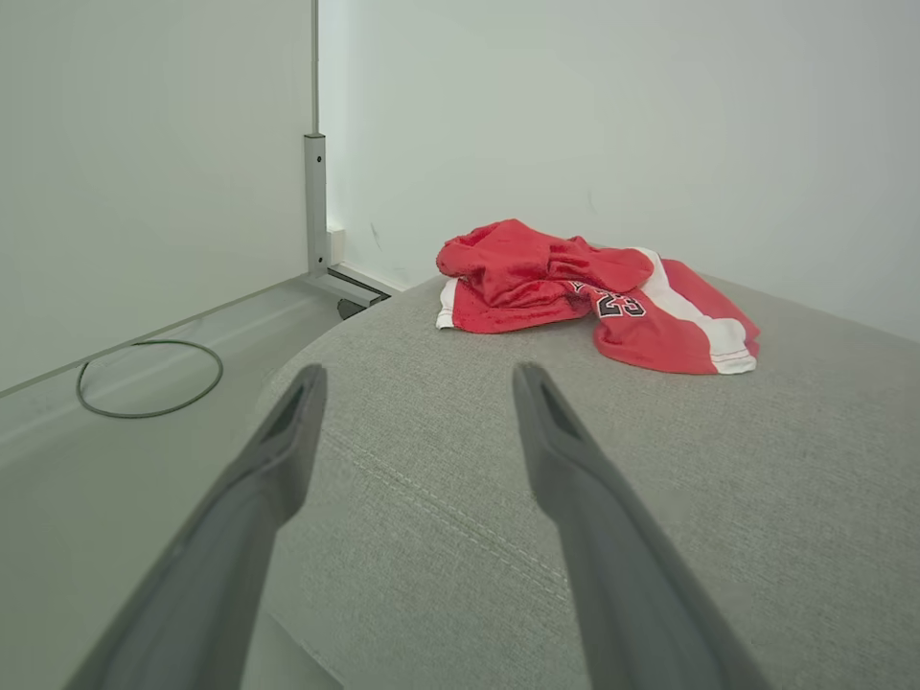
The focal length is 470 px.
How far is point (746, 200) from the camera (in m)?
0.639
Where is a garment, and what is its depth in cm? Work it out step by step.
Pixel: (531, 279)
Opposite edges: (438, 266), (756, 328)
Size in the image = √((756 − 438)² + (328 − 266)²) = 324 px
Physical size ≈ 26.8 cm
Distance = focal length × physical size / size in the image = 470 × 26.8 / 324 = 38.9 cm
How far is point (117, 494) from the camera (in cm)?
60.1
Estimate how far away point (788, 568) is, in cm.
22.9
